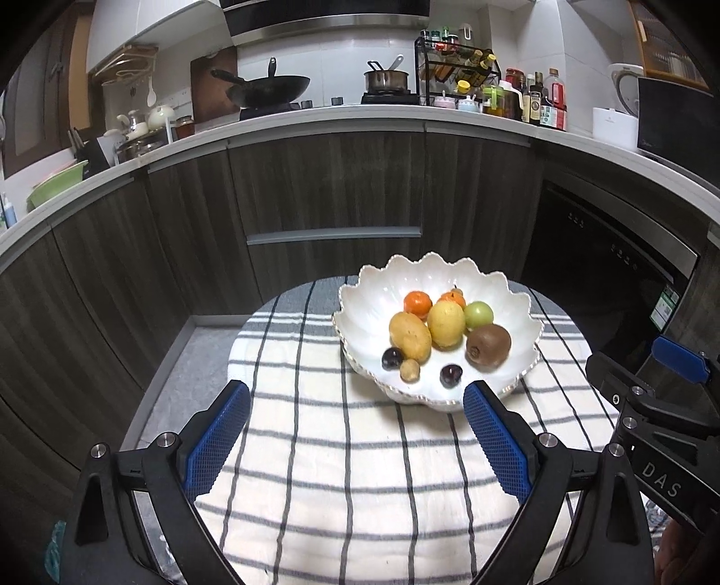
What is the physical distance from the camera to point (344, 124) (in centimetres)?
64.8

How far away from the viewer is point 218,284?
3.236ft

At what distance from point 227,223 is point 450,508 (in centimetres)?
94.6

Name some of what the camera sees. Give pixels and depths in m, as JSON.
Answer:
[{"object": "cluttered counter", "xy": [314, 117], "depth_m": 0.618}, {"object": "dark cabinet", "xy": [333, 179], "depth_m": 0.754}]

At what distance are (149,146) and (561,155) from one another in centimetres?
162.1

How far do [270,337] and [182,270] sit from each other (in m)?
0.790

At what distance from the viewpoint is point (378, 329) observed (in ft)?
1.322

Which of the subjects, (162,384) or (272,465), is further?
(162,384)

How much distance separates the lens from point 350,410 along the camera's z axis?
0.310 meters

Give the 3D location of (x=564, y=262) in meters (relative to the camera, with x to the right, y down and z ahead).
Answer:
(0.599, -0.125, 0.630)

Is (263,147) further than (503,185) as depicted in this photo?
No

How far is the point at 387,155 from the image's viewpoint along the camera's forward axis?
70.6cm

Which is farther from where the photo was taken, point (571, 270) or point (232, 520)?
point (571, 270)

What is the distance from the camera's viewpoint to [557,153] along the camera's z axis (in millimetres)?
556

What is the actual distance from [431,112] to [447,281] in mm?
511

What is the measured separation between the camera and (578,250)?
55.4cm

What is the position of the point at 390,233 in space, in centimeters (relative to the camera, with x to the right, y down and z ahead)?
(10.6, -23.0, 85.5)

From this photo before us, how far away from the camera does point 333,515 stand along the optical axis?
20.8 centimetres
